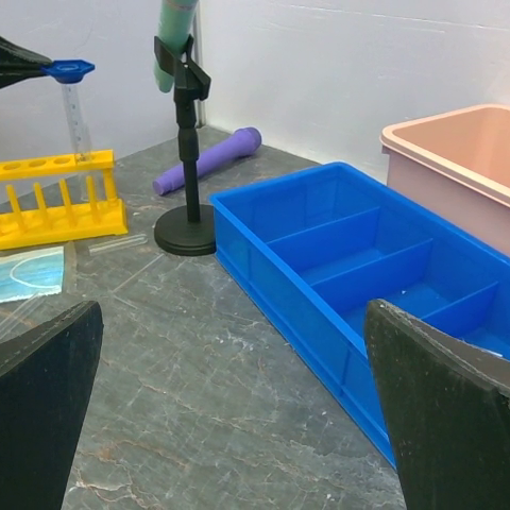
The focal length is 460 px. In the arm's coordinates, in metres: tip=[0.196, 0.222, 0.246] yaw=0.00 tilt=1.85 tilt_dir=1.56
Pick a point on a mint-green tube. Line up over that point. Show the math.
Mint-green tube: pixel (181, 23)
Where the gripper would land: below the picture
Gap right in the picture: about -0.053 m
Gap up in the picture: about 0.397 m
Picture right, in the arm's axes = (cos(yaw), sin(yaw)) = (cos(0.00), sin(0.00)) = (1.000, 0.000)
Picture up, in the arm's axes = (-sin(yaw), cos(yaw)) = (0.000, 1.000)
Move = gap right * picture right + gap up * picture up = -0.053 * (1.000, 0.000) + 0.397 * (0.000, 1.000) = (-0.053, 0.397) m
New position = tip + move = (0.196, 0.222) + (-0.053, 0.397) = (0.143, 0.619) m
Length of the move = sqrt((-0.053)^2 + 0.397^2) = 0.401 m
Lined up before moving (within 0.02 m)? 0.401 >= 0.02, so no
